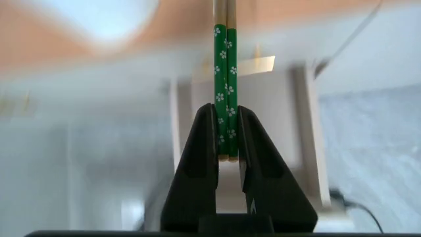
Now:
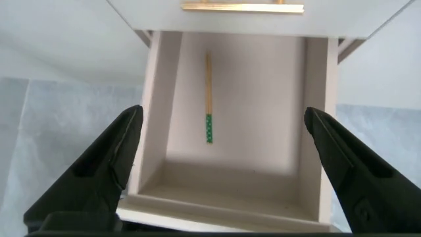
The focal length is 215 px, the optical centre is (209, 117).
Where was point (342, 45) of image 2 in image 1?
[315, 64]
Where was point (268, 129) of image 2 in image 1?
[274, 133]
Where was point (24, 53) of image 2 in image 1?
[72, 111]
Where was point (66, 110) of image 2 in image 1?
[102, 142]
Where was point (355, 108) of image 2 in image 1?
[352, 93]
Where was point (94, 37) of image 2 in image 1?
[128, 95]
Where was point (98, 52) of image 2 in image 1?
[130, 101]
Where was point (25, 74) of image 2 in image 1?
[69, 121]
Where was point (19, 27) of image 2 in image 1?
[75, 100]
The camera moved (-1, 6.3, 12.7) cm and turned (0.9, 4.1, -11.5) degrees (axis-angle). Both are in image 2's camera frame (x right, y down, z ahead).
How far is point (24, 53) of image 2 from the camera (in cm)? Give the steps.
Match in image 1: (72, 111)
Lens distortion: small
Corrected for the turn = (72, 111) rotated by (-0.9, -4.1, 11.5) degrees = (53, 84)
Shift in y = 84 − 53 = 31 px
Pixels from centre = 84 − 117 = -33 px
Depth = (focal length × move down − pixels from centre × move ahead) / shift = (215 × 6.3 − (-33) × 12.7) / 31 = (1354.5 − (-419.1)) / 31 = 1773.6 / 31 = 57.2 cm
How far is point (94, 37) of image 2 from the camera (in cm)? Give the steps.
Match in image 1: (128, 95)
Lens distortion: small
Corrected for the turn = (128, 95) rotated by (-0.9, -4.1, 11.5) degrees = (116, 80)
Shift in y = 80 − 37 = 43 px
Pixels from centre = 80 − 117 = -37 px
Depth = (focal length × move down − pixels from centre × move ahead) / shift = (215 × 6.3 − (-37) × 12.7) / 43 = (1354.5 − (-469.9)) / 43 = 1824.4 / 43 = 42.4 cm
